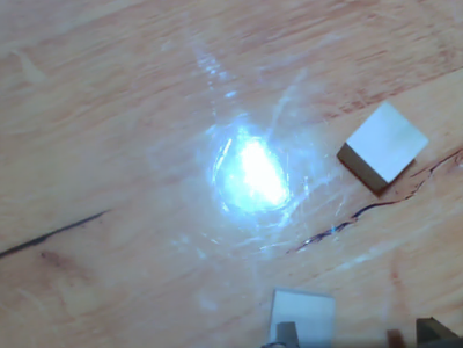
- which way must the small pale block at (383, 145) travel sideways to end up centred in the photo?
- Left
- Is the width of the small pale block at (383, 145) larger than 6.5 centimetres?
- Nope
